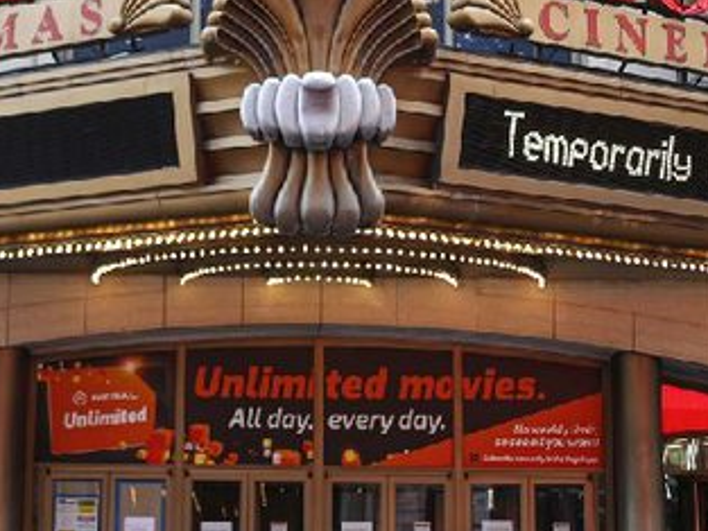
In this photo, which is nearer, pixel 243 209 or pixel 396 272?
pixel 243 209

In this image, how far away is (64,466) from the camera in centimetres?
2232

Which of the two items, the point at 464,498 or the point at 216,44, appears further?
the point at 464,498

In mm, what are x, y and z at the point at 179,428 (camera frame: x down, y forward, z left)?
(2213, 22312, 2374)

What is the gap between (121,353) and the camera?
22.5 metres

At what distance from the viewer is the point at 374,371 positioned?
2248cm

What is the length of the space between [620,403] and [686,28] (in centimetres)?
578

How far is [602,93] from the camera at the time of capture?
1723cm

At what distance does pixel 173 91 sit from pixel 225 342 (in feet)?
21.8

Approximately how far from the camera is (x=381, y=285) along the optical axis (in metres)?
21.8

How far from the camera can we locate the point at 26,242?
18.5m

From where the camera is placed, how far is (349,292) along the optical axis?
21.7m

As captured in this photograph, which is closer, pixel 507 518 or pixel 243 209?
pixel 243 209

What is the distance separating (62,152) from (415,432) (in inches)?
291

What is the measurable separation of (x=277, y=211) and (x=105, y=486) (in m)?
7.67

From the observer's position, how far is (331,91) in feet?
50.7

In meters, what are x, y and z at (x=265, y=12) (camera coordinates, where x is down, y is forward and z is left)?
(-2.41, 15.46, 0.84)

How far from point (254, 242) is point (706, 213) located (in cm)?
506

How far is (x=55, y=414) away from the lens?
885 inches

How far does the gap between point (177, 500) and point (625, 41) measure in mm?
8939

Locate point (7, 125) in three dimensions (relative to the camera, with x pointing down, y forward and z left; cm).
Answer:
(-151, 1749, 373)
